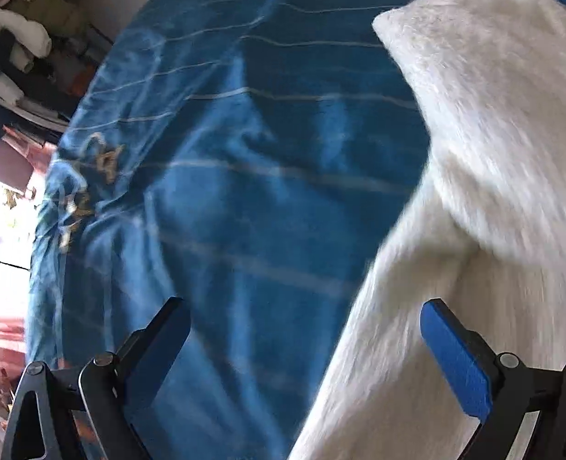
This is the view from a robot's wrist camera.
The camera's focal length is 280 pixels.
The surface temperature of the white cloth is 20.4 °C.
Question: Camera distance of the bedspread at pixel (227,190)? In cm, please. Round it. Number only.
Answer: 24

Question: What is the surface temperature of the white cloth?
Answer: The white cloth's surface temperature is 20.4 °C.

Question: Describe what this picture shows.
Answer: A gripper with two black fingers is held over a blue quilted cover with a yellowish pattern, with a crumpled white cloth lying on the right.

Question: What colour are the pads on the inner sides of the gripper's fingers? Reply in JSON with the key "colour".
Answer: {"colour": "blue"}

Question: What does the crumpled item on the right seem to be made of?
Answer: Soft fabric

